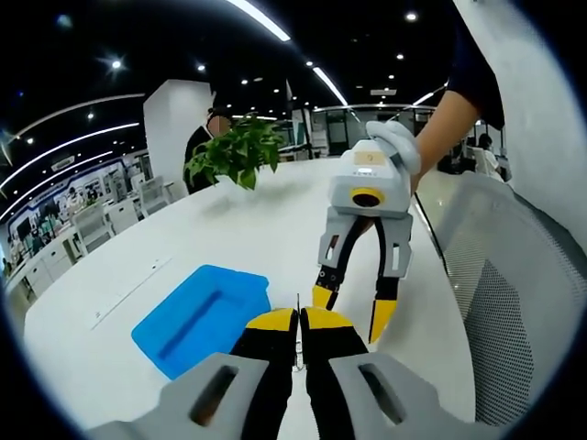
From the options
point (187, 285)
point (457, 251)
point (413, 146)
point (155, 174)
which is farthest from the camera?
point (155, 174)

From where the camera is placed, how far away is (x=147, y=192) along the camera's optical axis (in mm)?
2089

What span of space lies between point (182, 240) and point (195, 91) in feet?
11.795

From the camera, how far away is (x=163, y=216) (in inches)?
30.03

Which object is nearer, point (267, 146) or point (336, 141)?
point (267, 146)

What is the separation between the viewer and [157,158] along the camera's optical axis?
2655 mm

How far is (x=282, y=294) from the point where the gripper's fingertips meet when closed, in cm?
16.8

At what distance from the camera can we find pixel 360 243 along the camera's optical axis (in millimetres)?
372

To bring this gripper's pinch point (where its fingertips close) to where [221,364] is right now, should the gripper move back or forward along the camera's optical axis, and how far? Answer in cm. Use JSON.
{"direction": "back", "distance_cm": 6.6}

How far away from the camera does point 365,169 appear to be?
0.443 ft

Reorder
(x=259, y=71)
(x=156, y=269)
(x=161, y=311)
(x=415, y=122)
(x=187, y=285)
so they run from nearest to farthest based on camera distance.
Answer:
(x=161, y=311)
(x=187, y=285)
(x=156, y=269)
(x=259, y=71)
(x=415, y=122)

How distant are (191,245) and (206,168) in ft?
1.024

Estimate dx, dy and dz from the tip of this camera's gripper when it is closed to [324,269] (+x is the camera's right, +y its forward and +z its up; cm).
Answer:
(2.4, 7.8, 0.9)

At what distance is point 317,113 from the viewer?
5.164 meters

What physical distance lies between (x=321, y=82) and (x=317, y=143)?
1.921 metres

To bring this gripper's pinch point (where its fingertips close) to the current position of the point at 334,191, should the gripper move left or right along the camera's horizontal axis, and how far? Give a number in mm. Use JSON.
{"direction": "right", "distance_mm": 27}

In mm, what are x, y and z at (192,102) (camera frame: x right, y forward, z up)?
(-1878, 2598, 2112)

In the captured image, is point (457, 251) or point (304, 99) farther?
point (304, 99)

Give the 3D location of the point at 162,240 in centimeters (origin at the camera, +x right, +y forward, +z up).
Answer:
(-43.0, 50.8, -6.4)

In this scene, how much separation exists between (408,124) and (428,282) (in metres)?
6.243

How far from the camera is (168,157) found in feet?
8.453

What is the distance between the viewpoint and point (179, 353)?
6.66 inches

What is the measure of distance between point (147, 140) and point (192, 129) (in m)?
1.025

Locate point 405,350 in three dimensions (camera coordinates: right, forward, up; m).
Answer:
(0.119, 0.152, -0.143)

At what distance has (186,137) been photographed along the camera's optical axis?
264.2cm

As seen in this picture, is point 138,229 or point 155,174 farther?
point 155,174

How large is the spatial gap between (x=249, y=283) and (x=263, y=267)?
100 millimetres
